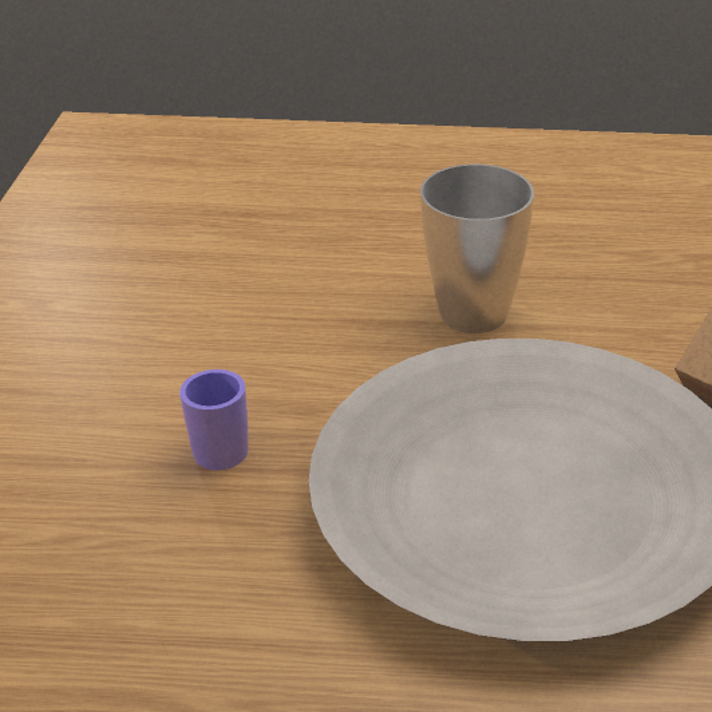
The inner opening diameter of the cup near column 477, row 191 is 0.067 m.
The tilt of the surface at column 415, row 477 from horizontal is 1°.
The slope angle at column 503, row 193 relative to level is 86°.
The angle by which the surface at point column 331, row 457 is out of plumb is 64°.
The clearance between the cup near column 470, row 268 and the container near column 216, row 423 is 0.152 m.
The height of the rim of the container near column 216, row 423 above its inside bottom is 0.044 m.
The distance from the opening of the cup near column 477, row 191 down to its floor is 0.087 m.
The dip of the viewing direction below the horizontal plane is 37°.
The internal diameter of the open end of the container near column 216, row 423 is 0.029 m.
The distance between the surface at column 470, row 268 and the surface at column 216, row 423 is 0.188 m.
